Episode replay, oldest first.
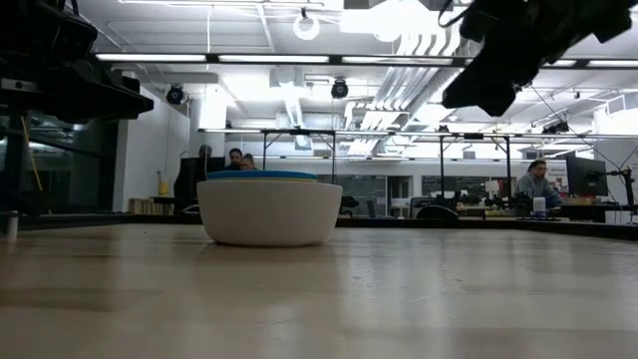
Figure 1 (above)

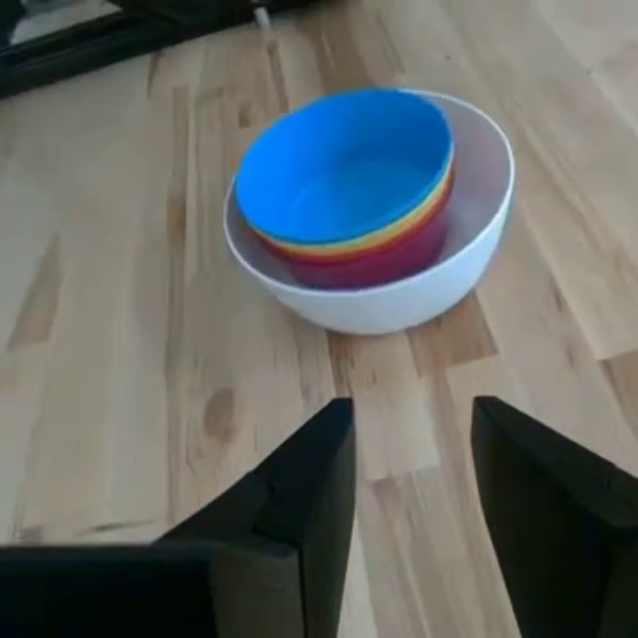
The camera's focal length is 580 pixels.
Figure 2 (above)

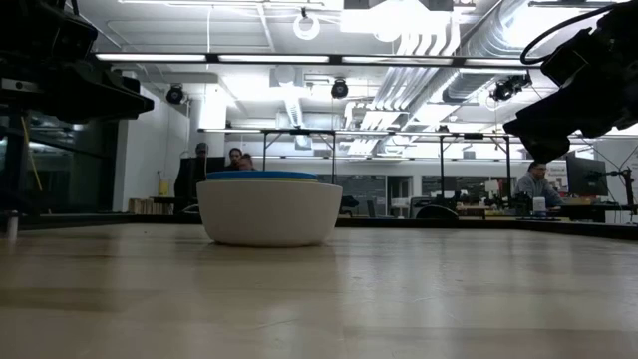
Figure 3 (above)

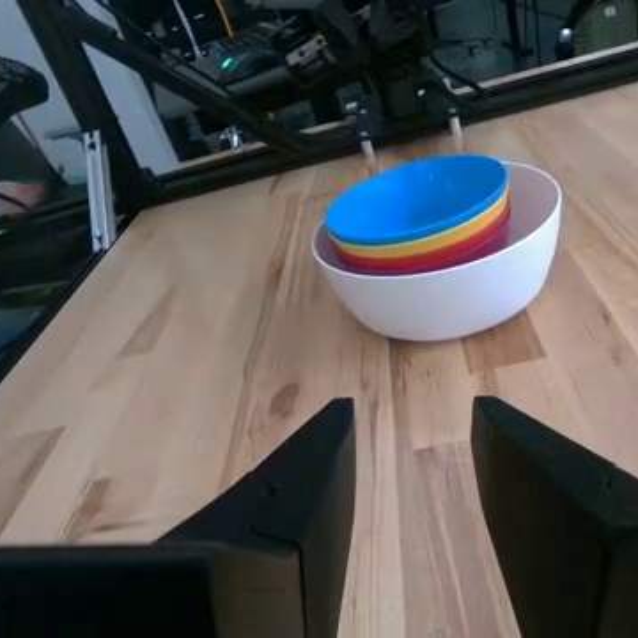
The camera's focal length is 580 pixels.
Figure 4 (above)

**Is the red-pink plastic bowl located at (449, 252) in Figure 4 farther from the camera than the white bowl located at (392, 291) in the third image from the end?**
yes

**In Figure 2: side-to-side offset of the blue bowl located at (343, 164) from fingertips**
2.7 centimetres left

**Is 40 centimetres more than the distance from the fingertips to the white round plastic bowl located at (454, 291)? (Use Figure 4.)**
yes

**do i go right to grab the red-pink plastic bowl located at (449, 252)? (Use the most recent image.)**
yes

